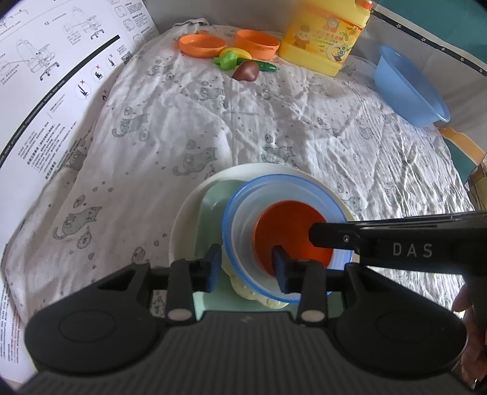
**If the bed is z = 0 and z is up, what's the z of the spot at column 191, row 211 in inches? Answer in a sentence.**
It's 0.7 inches up.

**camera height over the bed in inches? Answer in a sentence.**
It's 7.8 inches up.

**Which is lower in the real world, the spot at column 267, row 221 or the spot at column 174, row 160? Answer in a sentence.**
It's the spot at column 174, row 160.

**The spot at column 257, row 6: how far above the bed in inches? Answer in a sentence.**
It's 2.9 inches up.

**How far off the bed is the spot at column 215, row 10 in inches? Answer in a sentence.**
Its height is 1.6 inches.

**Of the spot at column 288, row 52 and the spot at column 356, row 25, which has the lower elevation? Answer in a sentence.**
It's the spot at column 288, row 52.

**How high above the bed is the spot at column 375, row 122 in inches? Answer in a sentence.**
Its height is 0.0 inches.

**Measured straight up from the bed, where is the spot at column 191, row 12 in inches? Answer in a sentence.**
It's 1.0 inches up.

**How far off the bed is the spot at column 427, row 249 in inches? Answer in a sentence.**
Its height is 5.9 inches.

